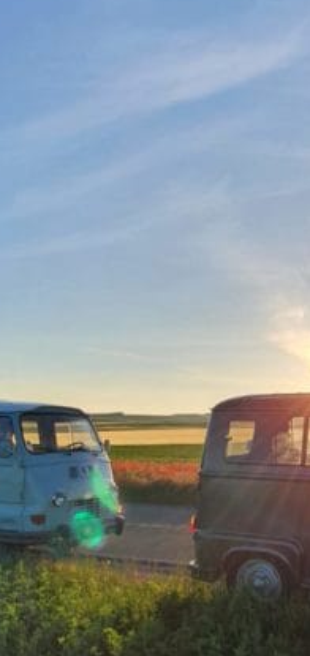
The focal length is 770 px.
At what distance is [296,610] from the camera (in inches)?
307

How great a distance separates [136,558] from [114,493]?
130 cm

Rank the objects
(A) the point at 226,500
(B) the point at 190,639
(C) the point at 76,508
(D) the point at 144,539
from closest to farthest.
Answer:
(B) the point at 190,639 → (A) the point at 226,500 → (C) the point at 76,508 → (D) the point at 144,539

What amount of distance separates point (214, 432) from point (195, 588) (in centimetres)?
210

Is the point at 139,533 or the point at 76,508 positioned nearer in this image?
the point at 76,508

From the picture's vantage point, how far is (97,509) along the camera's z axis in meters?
13.2

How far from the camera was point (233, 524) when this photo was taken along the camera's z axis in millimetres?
9607

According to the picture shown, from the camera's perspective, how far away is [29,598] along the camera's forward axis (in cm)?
862

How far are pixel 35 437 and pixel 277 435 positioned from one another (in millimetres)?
4818

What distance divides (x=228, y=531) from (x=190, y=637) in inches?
96.9

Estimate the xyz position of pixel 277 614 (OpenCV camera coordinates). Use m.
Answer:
(1.31, 3.10, 7.80)

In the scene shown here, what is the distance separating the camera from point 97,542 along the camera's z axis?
43.1ft

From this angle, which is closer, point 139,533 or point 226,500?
point 226,500

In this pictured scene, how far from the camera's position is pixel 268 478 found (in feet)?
30.8

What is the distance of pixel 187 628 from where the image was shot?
7.43m

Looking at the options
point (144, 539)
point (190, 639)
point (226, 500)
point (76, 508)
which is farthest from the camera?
point (144, 539)

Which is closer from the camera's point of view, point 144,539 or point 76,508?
point 76,508

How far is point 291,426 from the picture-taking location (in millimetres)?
9352

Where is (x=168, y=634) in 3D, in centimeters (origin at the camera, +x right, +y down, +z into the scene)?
(13, 317, 750)

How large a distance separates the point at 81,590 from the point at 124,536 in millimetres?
7869

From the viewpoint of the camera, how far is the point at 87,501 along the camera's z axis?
1297 cm

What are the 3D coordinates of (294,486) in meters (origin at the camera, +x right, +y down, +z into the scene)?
(1.72, 1.99, 9.13)

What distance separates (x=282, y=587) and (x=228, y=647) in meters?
2.22
